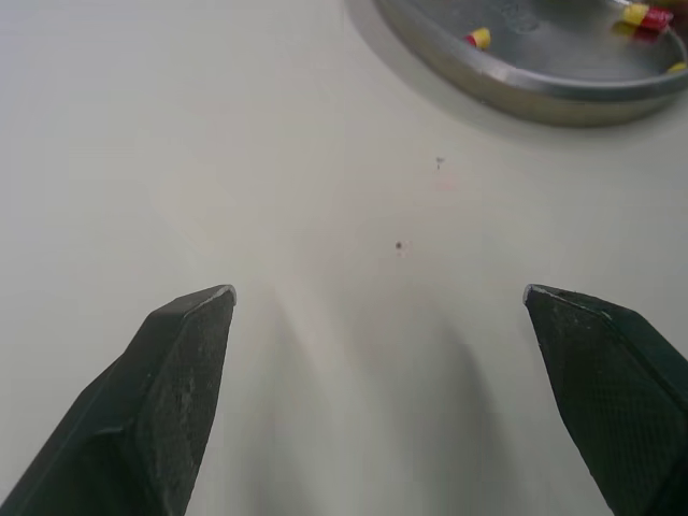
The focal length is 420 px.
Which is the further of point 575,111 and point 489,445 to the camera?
point 575,111

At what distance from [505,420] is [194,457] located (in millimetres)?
80

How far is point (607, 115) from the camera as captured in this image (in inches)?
6.08

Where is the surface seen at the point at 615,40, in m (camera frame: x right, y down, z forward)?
(0.114, -0.093, 0.179)

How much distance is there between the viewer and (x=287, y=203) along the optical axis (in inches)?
5.91

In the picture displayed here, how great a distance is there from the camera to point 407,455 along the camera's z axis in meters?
0.112

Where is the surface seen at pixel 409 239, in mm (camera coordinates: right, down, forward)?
(21, -6, 142)

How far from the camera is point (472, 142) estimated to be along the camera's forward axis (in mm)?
160

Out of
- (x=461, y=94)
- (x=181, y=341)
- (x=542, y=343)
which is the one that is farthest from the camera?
(x=461, y=94)

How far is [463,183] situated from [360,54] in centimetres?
7.9

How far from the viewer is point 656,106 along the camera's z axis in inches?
6.05

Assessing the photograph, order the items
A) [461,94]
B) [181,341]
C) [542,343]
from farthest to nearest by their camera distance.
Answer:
[461,94], [542,343], [181,341]

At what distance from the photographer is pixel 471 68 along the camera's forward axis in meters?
0.156

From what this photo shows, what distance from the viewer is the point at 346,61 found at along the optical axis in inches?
7.18

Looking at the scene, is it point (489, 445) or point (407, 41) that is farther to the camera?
point (407, 41)

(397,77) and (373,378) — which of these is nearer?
(373,378)

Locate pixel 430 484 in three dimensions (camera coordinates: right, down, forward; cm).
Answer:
(2.2, 5.8, 10.8)

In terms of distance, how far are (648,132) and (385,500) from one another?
160mm

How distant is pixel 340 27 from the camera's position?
19.3 cm

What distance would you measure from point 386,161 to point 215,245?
2.68 inches

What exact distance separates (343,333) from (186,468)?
65mm

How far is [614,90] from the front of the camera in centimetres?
14.2

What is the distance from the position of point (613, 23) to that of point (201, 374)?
0.217 metres
